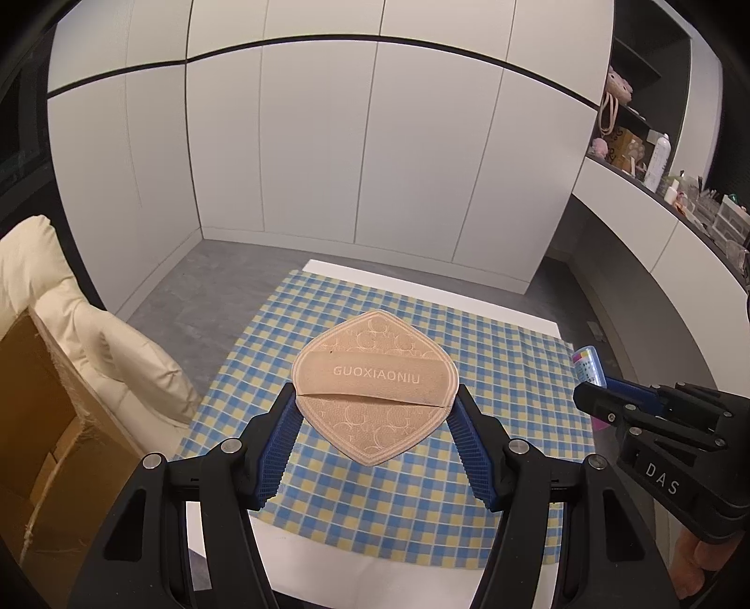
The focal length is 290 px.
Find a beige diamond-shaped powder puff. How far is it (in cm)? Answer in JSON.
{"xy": [375, 389], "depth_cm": 10.6}
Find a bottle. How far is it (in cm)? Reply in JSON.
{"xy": [588, 366], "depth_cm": 14.8}
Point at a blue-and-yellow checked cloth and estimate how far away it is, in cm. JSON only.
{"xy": [422, 492], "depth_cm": 28.5}
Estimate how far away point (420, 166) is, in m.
1.02
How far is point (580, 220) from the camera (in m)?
1.50
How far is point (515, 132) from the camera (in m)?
0.84
